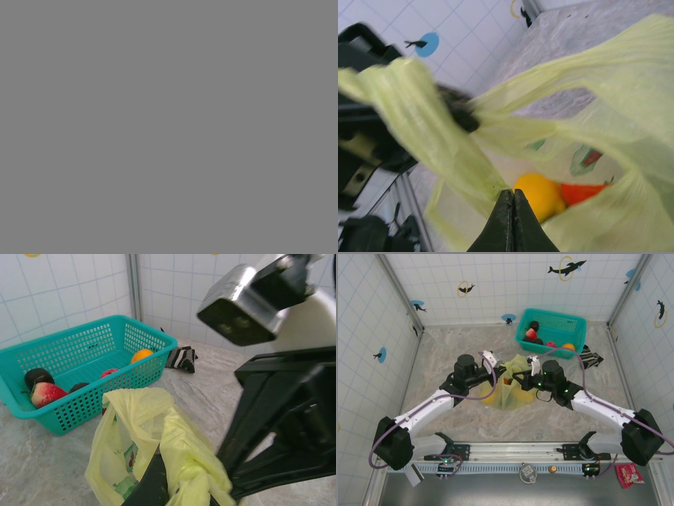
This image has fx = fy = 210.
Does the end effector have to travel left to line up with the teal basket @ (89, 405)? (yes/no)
yes
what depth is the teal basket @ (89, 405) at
15.7 in
